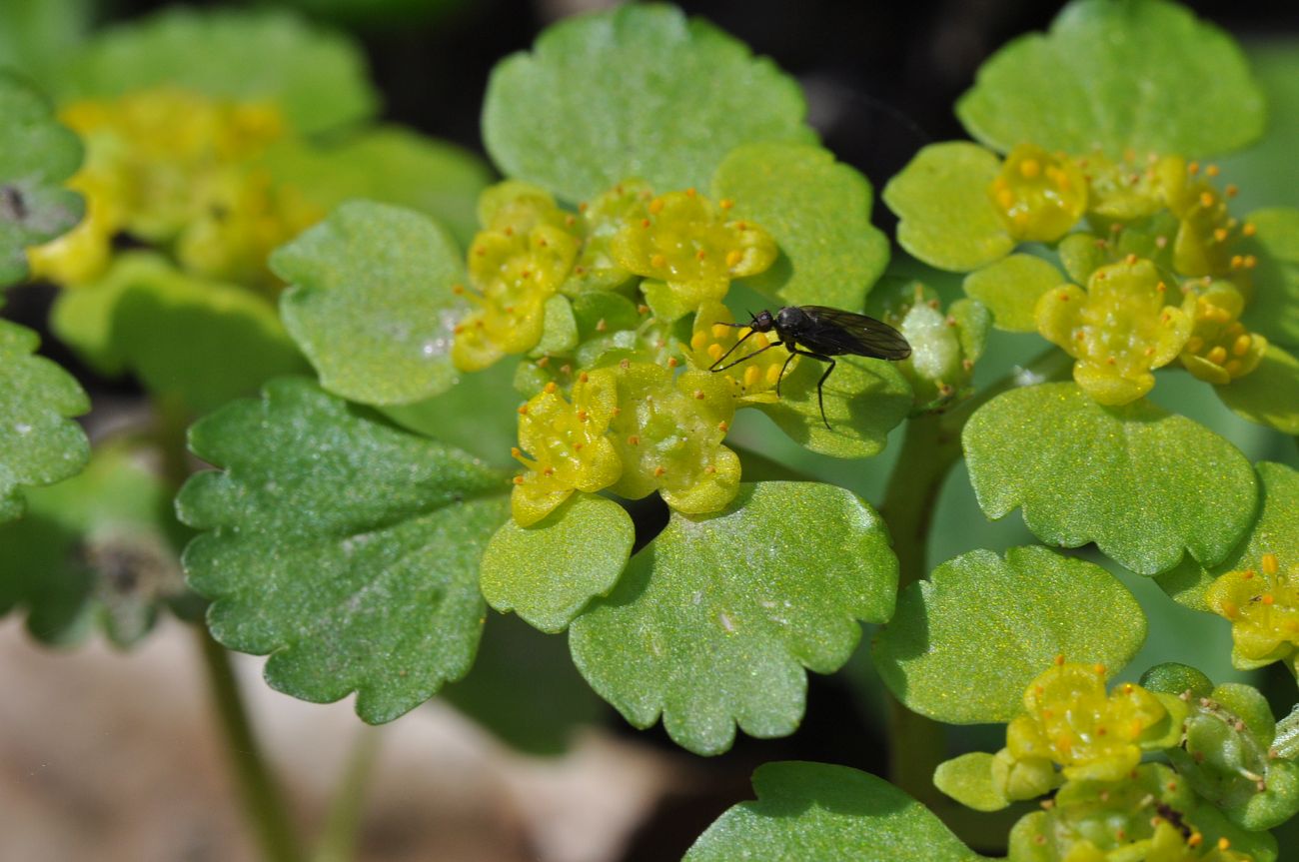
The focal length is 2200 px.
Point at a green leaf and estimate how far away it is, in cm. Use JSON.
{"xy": [338, 546], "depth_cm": 8.7}
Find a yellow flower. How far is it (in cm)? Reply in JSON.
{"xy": [1086, 723], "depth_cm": 7.9}
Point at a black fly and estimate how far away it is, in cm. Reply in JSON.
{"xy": [819, 339], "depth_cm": 8.5}
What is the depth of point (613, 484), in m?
0.084
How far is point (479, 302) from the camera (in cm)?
9.1
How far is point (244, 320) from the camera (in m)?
0.110
